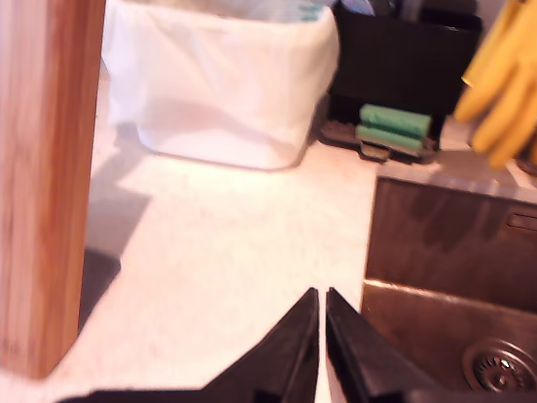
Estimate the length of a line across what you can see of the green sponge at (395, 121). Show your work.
True size ≈ 9.7 cm
Opposite edges: (360, 114), (428, 128)
Size in the image = sqrt((428 - 360)^2 + (128 - 114)^2) = 69 px
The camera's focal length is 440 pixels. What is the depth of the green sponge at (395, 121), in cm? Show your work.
Depth = focal length * true size / size in the image = 440 * 9.7 / 69 = 61.9 cm
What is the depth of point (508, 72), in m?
0.452
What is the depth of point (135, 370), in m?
0.305
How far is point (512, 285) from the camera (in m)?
0.711
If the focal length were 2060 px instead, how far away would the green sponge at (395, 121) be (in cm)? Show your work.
Depth = focal length * true size / size in the image = 2060 * 9.7 / 69 = 289.6 cm
